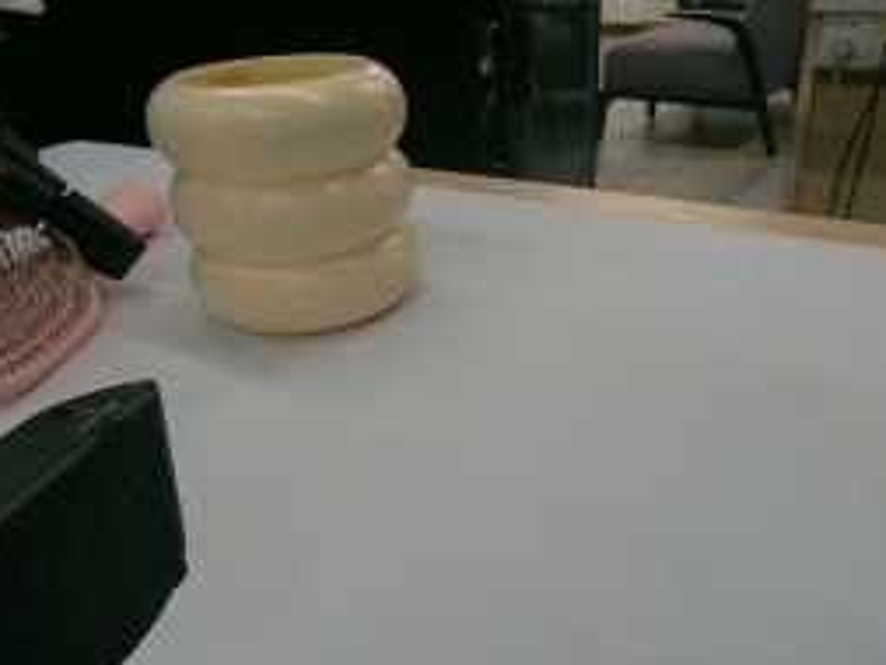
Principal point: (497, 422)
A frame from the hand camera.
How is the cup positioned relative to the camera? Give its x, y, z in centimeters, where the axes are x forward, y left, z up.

[29.4, 8.3, 8.8]

